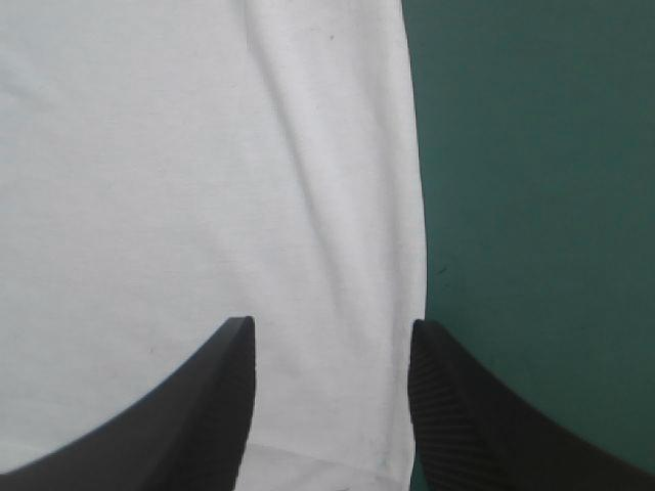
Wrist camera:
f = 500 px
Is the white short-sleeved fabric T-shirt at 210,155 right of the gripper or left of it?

Left.

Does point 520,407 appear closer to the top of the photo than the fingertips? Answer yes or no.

No.

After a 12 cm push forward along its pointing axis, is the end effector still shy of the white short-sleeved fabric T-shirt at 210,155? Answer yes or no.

Yes.

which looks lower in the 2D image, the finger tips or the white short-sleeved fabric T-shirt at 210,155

The finger tips.

